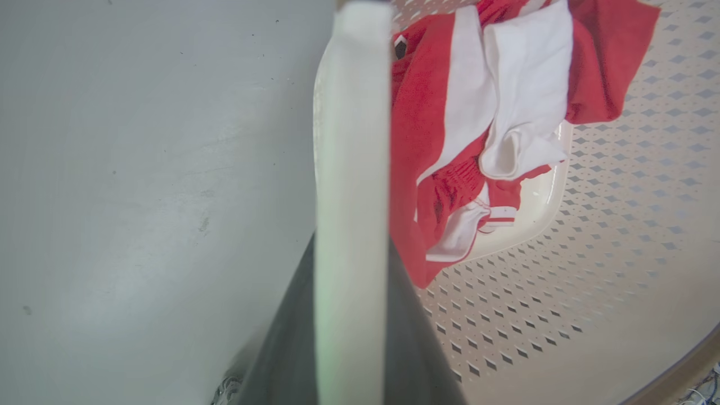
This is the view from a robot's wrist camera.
Is distance camera to the point at (x=584, y=144) smaller than 0.6 m?

Yes

Any idea how far the point at (x=538, y=232) is from the point at (x=527, y=194), in m? Roughly is fine.

0.04

What distance separates the point at (x=530, y=219) from the point at (x=584, y=144), in m? Roughly is fine.

0.09

Of the two, the point at (x=431, y=81) and the point at (x=527, y=194), which is closest to the camera?

point at (x=431, y=81)

what is distance of the point at (x=439, y=78) to the camera
(in m) Roughly is fine.

0.15

Give me the depth of the point at (x=538, y=232). (in m) Roughly is fine.

0.29

Under 0.2 m from the camera, the point at (x=567, y=206)?

No

Camera distance of the point at (x=530, y=219), in m? Roughly is fine.

0.29

